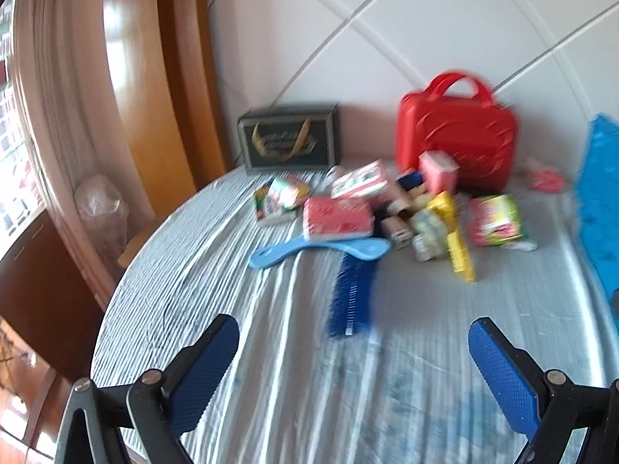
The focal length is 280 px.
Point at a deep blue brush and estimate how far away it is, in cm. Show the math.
Pixel: (353, 285)
Endpoints: (332, 294), (371, 301)
Apparent span = √((371 - 332)² + (301 - 294)²) = 40 px
Actual span ≈ 5.9 cm
Depth = focal length · actual span / apparent span = 280 · 5.9 / 40 = 41.3 cm
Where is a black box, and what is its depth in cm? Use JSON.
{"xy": [282, 137], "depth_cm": 70.3}
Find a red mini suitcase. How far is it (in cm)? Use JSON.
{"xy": [477, 130], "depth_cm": 58.4}
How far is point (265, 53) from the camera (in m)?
0.626
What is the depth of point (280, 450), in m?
0.244
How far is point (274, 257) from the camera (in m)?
0.492
